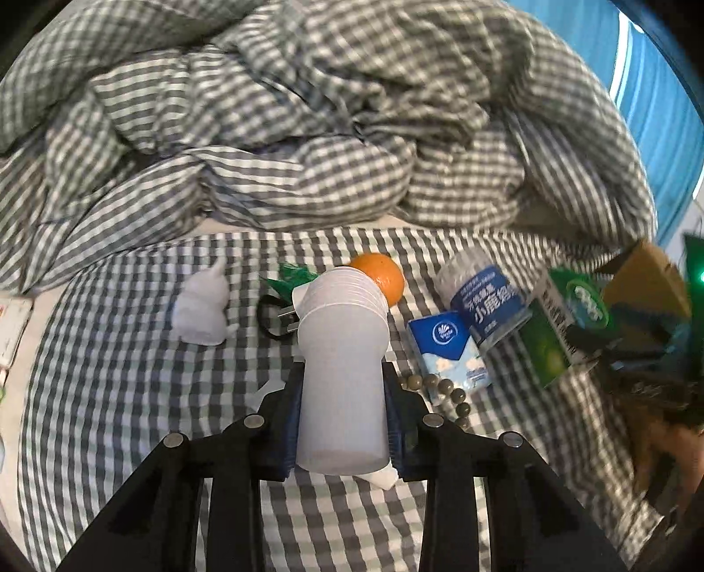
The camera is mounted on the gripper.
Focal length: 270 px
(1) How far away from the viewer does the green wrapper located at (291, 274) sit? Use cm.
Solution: Roughly 22.9 centimeters.
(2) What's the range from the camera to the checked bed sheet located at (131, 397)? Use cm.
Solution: Looks like 15.0 centimeters.
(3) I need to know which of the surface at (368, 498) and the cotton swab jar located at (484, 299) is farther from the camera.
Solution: It would be the cotton swab jar located at (484, 299).
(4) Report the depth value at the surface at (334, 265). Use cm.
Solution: It's roughly 27.4 centimeters from the lens.
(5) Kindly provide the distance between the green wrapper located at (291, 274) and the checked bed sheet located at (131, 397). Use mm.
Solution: 175 millimeters
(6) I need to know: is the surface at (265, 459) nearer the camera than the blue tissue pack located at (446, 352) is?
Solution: Yes.
